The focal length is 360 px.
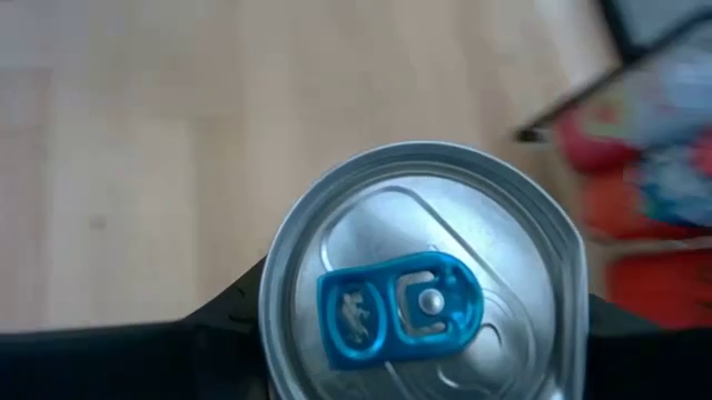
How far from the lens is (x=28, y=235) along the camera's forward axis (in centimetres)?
24.8

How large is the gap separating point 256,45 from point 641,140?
0.333 meters

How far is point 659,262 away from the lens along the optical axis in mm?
279

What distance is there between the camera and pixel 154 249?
0.267 m

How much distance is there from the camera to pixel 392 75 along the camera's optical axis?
14.50 inches

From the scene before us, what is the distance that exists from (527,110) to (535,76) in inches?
2.05

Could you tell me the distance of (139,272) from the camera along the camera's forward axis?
0.853ft

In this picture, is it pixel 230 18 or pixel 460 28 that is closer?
pixel 230 18

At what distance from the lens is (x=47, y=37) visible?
288 millimetres

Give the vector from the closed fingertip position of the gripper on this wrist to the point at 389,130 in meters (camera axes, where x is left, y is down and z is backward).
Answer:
(-0.022, -0.086, -0.241)

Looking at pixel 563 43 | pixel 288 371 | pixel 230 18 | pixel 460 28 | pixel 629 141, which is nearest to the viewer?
pixel 288 371

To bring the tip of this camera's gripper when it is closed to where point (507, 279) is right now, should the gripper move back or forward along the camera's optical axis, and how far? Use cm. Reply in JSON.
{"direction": "back", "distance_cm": 3.6}

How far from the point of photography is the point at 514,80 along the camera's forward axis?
413 millimetres

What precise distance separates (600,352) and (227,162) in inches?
11.30

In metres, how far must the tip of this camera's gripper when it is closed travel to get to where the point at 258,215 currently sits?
0.206

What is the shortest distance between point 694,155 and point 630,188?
1.90 inches

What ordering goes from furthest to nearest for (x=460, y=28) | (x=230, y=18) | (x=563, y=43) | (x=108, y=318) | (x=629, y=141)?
(x=563, y=43) > (x=460, y=28) > (x=230, y=18) > (x=629, y=141) > (x=108, y=318)

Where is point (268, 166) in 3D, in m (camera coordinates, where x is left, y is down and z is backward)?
(0.074, -0.029, -0.308)

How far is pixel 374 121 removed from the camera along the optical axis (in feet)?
1.141

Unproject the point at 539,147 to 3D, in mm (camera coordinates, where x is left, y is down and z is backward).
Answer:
(-201, -58, -395)

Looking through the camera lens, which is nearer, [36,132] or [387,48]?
[36,132]

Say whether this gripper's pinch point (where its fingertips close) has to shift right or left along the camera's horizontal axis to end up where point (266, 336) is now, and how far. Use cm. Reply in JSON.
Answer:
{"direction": "left", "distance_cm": 2.8}

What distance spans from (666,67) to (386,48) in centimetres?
23.4

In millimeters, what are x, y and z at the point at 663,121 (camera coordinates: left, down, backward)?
(-223, -57, -259)

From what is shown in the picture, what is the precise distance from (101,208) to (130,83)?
0.350 ft

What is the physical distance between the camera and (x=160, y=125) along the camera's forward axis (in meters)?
0.293
